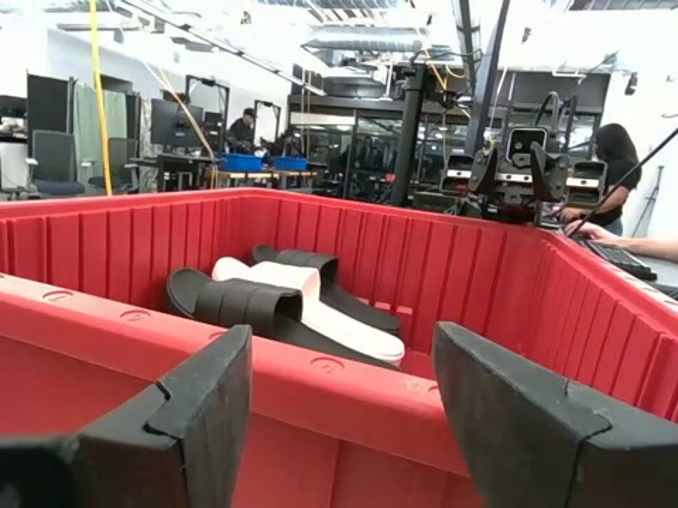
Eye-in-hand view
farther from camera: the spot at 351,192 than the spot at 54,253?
Yes.
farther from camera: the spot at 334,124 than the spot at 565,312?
Yes.
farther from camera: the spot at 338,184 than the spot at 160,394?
Yes.
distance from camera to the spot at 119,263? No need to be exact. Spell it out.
Forty-one centimetres.
